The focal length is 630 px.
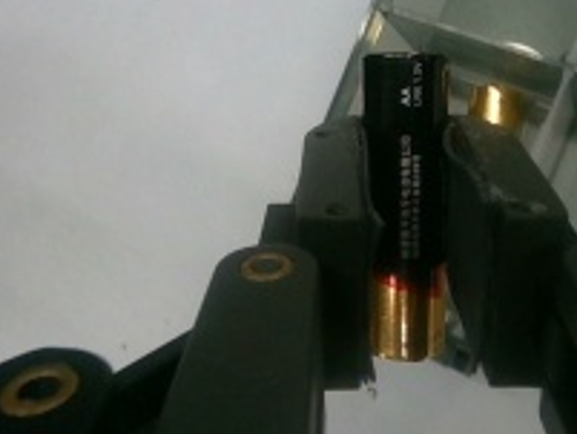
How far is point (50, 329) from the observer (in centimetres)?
24.7

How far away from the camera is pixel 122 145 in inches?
9.29

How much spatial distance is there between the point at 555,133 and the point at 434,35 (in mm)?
37

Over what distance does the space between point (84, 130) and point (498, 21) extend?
0.157 meters

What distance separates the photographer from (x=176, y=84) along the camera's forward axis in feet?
0.742

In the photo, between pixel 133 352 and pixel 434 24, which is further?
pixel 133 352

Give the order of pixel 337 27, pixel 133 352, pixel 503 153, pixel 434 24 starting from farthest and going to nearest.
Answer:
pixel 133 352 > pixel 337 27 > pixel 434 24 > pixel 503 153

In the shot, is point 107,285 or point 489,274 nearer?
point 489,274

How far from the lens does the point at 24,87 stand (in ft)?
0.859

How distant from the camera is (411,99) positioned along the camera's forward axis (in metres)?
0.106

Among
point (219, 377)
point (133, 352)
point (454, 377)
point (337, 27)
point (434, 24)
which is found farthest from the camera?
point (133, 352)

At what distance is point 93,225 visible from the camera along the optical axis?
0.788 ft

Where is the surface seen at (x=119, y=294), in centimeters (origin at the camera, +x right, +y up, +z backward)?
(-5.9, -2.7, -23.2)

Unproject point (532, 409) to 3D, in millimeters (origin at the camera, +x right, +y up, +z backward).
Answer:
(66, -52, -164)

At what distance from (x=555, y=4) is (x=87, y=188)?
175 millimetres

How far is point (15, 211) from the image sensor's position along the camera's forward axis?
25.9cm

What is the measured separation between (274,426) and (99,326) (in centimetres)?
19.5

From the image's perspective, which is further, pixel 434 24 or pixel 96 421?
pixel 434 24

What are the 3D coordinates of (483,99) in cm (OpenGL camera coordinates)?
(5.1, 3.1, -15.8)

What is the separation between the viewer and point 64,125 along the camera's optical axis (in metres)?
0.250

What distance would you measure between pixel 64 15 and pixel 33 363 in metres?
0.219

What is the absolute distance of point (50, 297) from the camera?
9.75 inches
